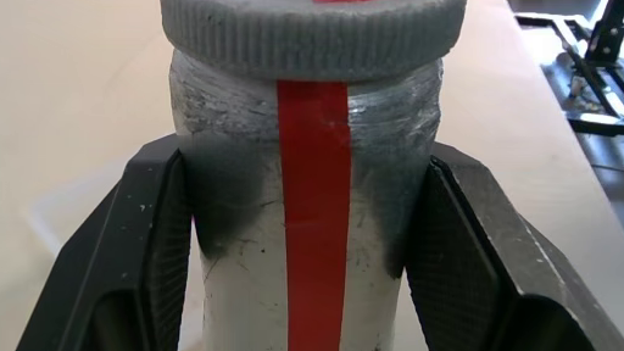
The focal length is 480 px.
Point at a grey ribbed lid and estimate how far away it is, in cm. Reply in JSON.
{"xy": [241, 12], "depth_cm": 6.0}
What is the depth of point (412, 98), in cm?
6.7
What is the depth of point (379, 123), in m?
0.065
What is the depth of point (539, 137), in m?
0.385
